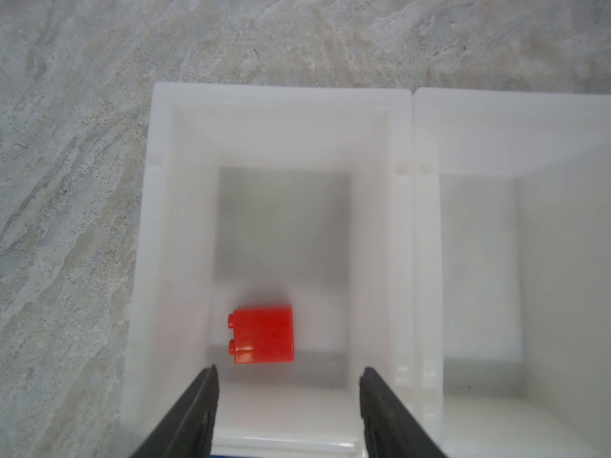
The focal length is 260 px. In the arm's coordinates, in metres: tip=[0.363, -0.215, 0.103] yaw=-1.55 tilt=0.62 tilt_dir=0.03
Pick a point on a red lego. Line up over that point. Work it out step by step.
Red lego: pixel (262, 333)
Spot straight below the gripper: (290, 333)
Gap right in the image ≈ -0.018 m
Gap up in the image ≈ 0.000 m
Image right, in the arm's axes = (cos(yaw), sin(yaw)) = (cos(-1.55), sin(-1.55)) = (0.021, -1.000)
Image up, in the arm's axes = (-sin(yaw), cos(yaw)) = (1.000, 0.021)
Move = gap right × image right + gap up × image up = -0.018 × (0.021, -1.000) + 0.000 × (1.000, 0.021) = (0.000, 0.018) m
Target = tip + move = (0.363, -0.215) + (0.000, 0.018) = (0.363, -0.197) m
Distance to move = √(0.000² + 0.018²) = 0.018 m
Lined up before moving (within 0.02 m)? 0.018 < 0.02, so yes
